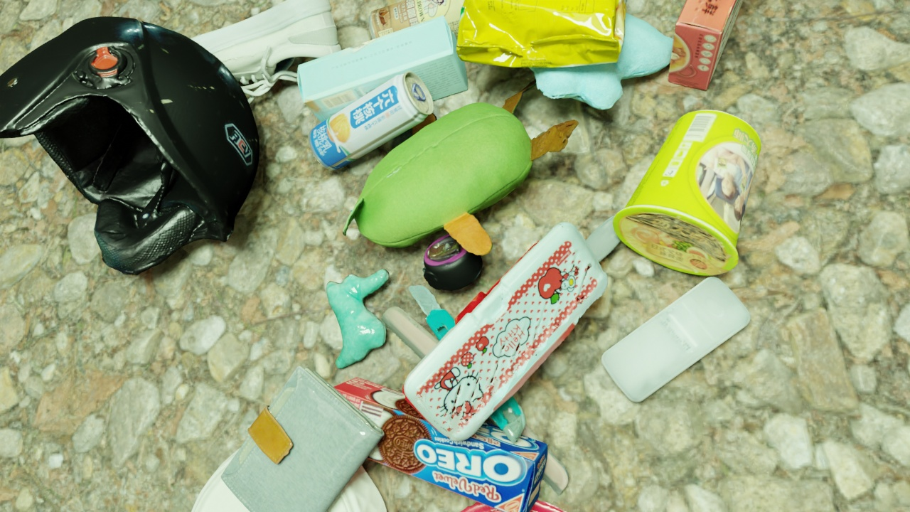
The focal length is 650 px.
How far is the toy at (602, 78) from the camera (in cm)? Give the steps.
Edges: (552, 98), (664, 35)
Physical size ~ 13.1 cm
Size in the image = sqrt((664 - 552)**2 + (98 - 35)**2) = 129 px
Depth = focal length * physical size / size in the image = 650 * 13.1 / 129 = 66.0 cm
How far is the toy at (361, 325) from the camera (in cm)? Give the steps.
Edges: (350, 274), (350, 365)
Physical size ~ 9.4 cm
Size in the image = 365 - 274 = 91 px
Depth = focal length * physical size / size in the image = 650 * 9.4 / 91 = 67.1 cm
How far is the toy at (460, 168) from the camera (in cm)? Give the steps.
Edges: (530, 82), (414, 243)
Physical size ~ 20.1 cm
Size in the image = sqrt((530 - 414)**2 + (243 - 82)**2) = 198 px
Depth = focal length * physical size / size in the image = 650 * 20.1 / 198 = 66.0 cm
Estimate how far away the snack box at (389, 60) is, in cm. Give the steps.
Edges: (302, 100), (456, 49)
Physical size ~ 17.8 cm
Size in the image = sqrt((456 - 302)**2 + (100 - 49)**2) = 162 px
Depth = focal length * physical size / size in the image = 650 * 17.8 / 162 = 71.4 cm
